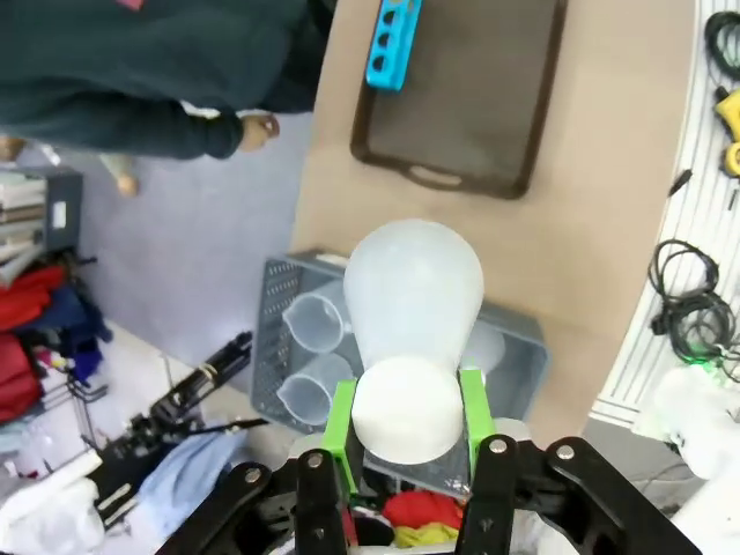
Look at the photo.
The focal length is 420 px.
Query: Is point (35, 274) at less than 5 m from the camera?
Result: Yes.
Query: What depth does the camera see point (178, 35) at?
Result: 0.5 m.
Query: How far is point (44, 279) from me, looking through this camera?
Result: 2.1 m.
